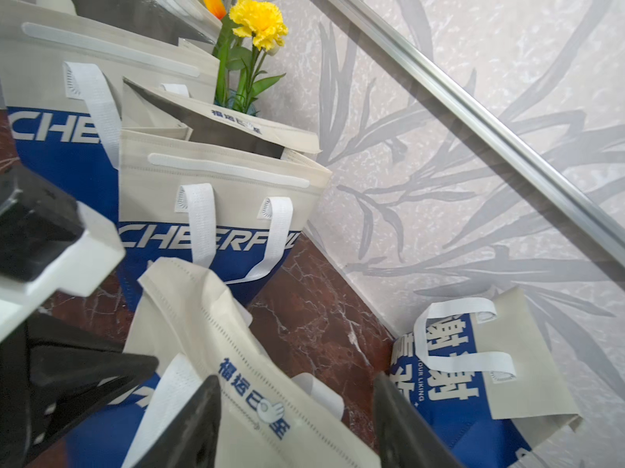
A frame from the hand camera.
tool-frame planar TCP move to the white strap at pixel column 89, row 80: 20.2cm left, 10.0cm up
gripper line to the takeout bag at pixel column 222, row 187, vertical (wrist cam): 1.3cm up
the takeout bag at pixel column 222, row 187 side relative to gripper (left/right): Left
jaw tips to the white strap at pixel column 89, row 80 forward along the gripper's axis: 22.6cm
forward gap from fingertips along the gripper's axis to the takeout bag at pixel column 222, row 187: 18.5cm
